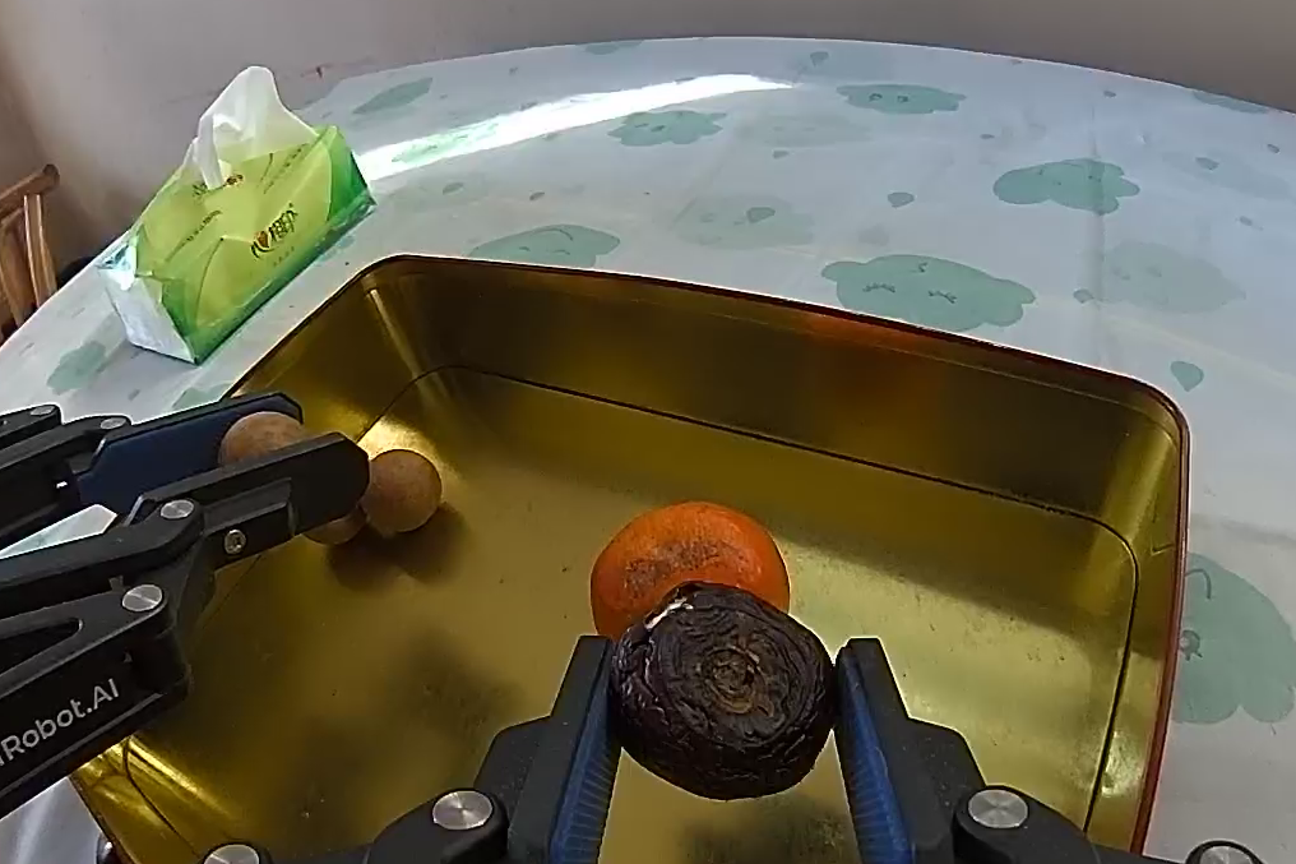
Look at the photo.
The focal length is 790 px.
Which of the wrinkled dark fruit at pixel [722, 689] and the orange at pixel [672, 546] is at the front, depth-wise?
The wrinkled dark fruit.
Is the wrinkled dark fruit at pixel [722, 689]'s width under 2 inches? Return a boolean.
True
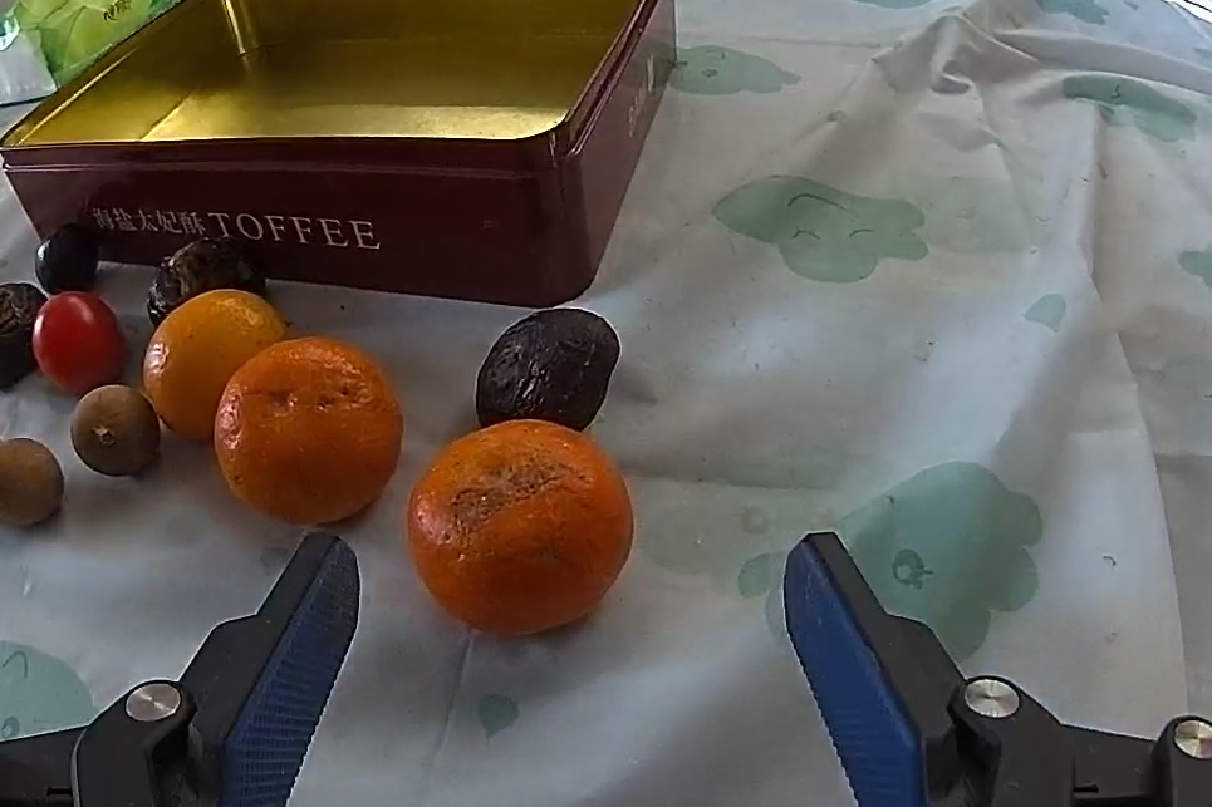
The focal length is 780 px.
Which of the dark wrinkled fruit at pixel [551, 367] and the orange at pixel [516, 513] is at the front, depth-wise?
The orange.
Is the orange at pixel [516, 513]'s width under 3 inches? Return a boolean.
True
